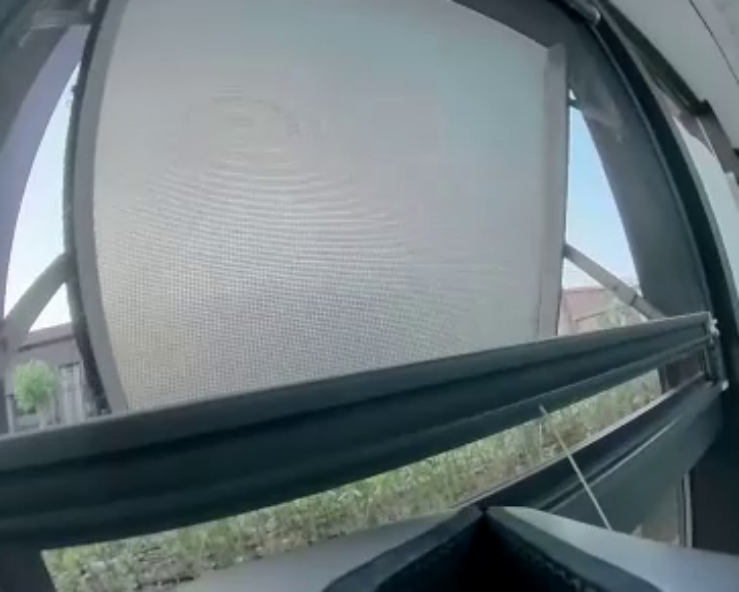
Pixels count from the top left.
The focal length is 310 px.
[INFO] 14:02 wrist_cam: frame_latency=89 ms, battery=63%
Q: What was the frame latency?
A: 89 ms
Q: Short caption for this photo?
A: Mesh-covered window with grass outside
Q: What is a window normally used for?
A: Letting in light and air
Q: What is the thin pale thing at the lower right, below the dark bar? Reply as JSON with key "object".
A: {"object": "cord"}
Q: Identify whichever of the screen located at 326,184 and the spot at 709,116 lies farther from the camera.
A: spot at 709,116
